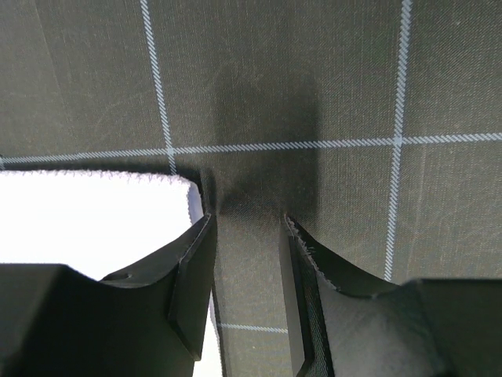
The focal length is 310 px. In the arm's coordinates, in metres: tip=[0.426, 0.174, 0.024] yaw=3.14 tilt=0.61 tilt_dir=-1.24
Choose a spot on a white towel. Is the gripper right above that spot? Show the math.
White towel: pixel (92, 221)
Where the gripper would land: (249, 219)
Offset right in the picture ≈ -0.087 m
Offset up in the picture ≈ -0.007 m
Picture right, in the arm's axes = (cos(yaw), sin(yaw)) = (cos(3.14), sin(3.14)) = (-1.000, 0.002)
Picture up, in the arm's axes = (-sin(yaw), cos(yaw)) = (-0.002, -1.000)
Move = offset right · picture right + offset up · picture up = -0.087 · (-1.000, 0.002) + (-0.007) · (-0.002, -1.000) = (0.087, 0.007) m
New position = tip + move = (0.426, 0.174) + (0.087, 0.007) = (0.513, 0.181) m
Distance to move = √(0.087² + 0.007²) = 0.087 m
Lined up (within 0.02 m)? 0.087 ≥ 0.02, so no
